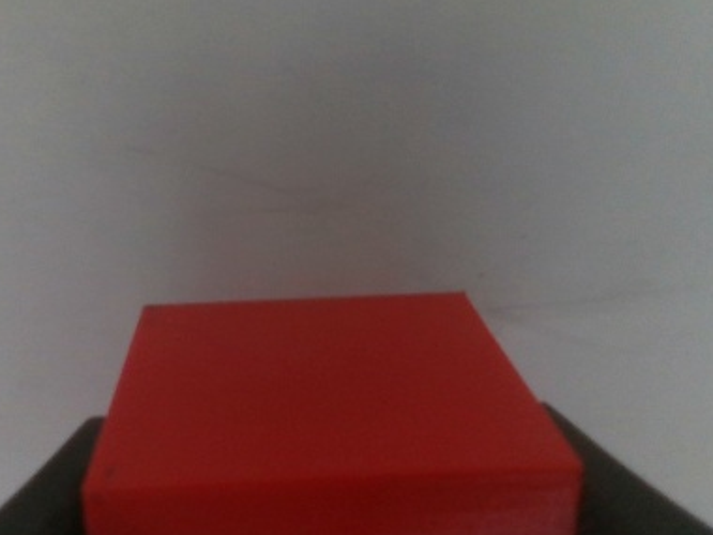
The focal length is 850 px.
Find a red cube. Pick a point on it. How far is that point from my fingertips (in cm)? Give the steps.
Where the fingertips would meet: pixel (328, 484), depth ≈ 11.9 cm
Red cube: pixel (334, 460), depth ≈ 9.1 cm
Ahead = object depth - fingertip depth = 9.1 - 11.9 = -2.8 cm
Right of the fingertips ≈ 0.0 cm
Down from the fingertips ≈ -1.0 cm
Straight-line distance = sqrt(ahead^2 + right^2 + down^2) = sqrt((-2.8)^2 + 0.0^2 + (-1.0)^2) = 3.0 cm
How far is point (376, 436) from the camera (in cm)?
9.7
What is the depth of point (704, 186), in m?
0.164
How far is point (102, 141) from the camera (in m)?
0.146
